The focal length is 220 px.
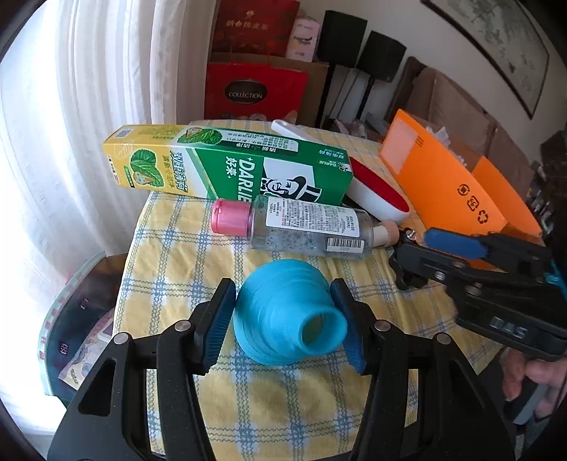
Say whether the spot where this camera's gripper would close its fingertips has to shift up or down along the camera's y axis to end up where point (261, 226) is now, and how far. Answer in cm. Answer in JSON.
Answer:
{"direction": "up", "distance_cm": 3.7}

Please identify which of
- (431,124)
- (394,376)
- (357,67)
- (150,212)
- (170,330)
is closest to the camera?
(394,376)

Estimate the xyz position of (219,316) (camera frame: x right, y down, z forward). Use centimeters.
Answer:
(-2.6, 3.7, 8.5)

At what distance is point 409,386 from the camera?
10.7cm

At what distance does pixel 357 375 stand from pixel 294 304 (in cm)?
8.5

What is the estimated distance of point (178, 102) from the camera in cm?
34.0

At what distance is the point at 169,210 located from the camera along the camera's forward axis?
0.586 ft

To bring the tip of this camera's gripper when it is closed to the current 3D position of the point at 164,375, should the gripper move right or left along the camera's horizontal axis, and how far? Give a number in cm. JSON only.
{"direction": "left", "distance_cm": 3.5}

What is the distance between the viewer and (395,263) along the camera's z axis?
0.176 meters

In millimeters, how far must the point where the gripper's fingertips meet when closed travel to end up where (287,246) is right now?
33

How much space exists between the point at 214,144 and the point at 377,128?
41.19 inches

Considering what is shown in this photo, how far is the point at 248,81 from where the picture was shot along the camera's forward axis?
48.0cm

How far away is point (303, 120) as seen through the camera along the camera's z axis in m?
0.701

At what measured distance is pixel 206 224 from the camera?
0.177 meters

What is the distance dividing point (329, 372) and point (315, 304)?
2.76 inches

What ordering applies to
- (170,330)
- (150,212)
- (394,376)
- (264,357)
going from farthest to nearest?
(150,212), (264,357), (170,330), (394,376)

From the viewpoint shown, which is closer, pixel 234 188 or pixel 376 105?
pixel 234 188

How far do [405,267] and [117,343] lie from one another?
0.606ft

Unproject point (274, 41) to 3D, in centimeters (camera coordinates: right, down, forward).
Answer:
(-2.0, -54.3, 46.0)

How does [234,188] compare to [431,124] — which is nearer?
[234,188]

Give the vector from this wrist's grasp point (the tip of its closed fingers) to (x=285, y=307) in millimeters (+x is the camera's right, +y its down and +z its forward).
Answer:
(2, -3, -47)

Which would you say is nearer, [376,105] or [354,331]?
[354,331]

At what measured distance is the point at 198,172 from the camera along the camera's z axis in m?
0.169

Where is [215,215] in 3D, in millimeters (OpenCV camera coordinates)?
(-47, -10, 151)

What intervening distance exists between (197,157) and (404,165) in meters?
0.269

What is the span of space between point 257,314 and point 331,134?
0.335 metres

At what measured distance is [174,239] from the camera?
0.160m
